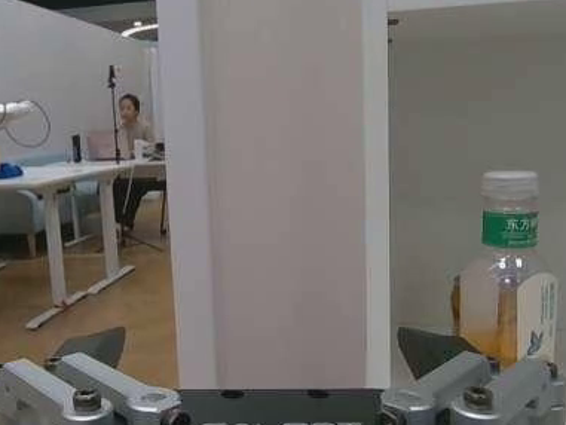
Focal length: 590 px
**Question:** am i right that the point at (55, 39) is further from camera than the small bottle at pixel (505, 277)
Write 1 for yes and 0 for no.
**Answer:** 1

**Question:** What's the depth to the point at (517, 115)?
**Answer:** 649 millimetres.

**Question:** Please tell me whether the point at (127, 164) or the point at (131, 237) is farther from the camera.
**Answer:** The point at (131, 237).

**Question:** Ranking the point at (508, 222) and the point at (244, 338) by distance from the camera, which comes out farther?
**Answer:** The point at (244, 338).

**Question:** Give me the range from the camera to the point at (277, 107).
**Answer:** 703 millimetres.

